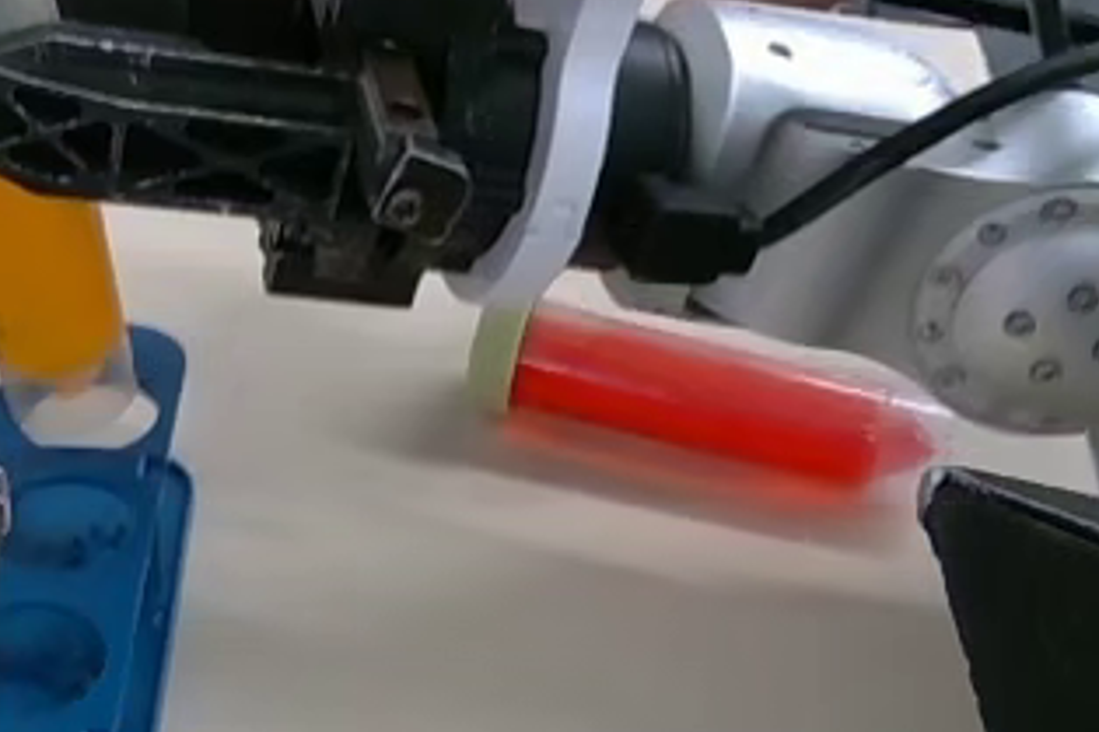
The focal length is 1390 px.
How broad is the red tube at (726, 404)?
1.1 inches
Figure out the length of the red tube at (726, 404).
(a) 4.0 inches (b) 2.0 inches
(a) 4.0 inches
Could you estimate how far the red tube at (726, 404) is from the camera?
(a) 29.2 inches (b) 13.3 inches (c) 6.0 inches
(b) 13.3 inches
